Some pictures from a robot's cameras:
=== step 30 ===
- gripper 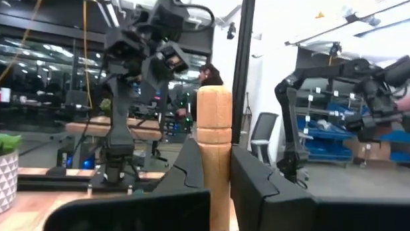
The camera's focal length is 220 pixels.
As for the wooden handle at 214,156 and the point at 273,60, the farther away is the point at 273,60.
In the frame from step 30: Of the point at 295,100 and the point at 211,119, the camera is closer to the point at 211,119.
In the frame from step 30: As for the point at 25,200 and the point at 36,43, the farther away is the point at 36,43.
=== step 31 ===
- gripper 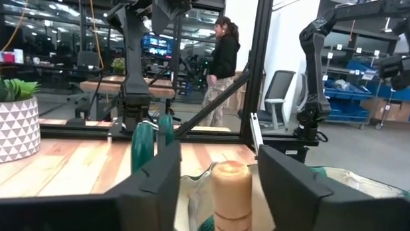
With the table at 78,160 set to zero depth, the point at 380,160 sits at 2.44 m.
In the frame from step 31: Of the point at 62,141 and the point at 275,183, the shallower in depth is the point at 275,183.
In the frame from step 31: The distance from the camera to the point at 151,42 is 3.36 m.
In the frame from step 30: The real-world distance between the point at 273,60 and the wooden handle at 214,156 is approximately 4.69 m.
